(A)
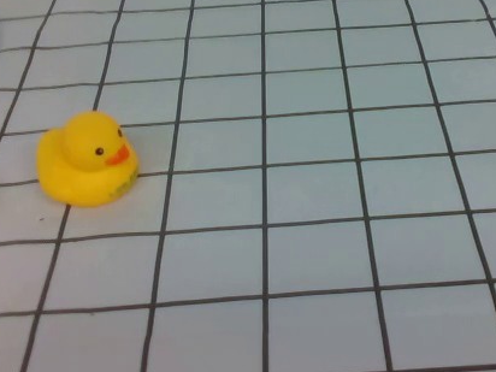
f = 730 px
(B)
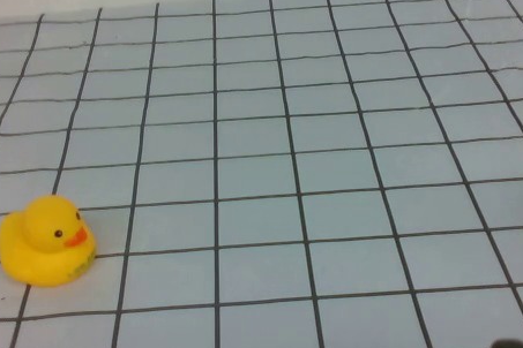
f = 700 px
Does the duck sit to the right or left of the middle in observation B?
left

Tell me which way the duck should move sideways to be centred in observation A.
right

